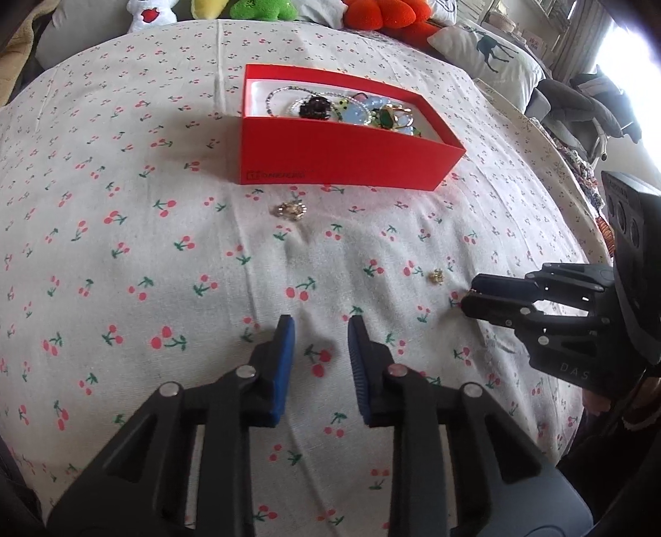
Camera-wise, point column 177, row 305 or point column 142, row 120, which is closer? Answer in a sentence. Between point column 177, row 305 and point column 142, row 120, the one that comes first in depth is point column 177, row 305.
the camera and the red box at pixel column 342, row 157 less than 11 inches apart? Yep
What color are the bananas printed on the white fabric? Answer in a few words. They're red cherries, not bananas.
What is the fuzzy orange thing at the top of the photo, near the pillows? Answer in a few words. A plush toy
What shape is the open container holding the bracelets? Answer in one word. Rectangular
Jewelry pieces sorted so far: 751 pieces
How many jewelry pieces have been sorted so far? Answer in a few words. 751 pieces
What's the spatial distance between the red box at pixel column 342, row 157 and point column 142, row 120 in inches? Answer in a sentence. The vector from the red box at pixel column 342, row 157 to point column 142, row 120 has a length of 7.4 inches.
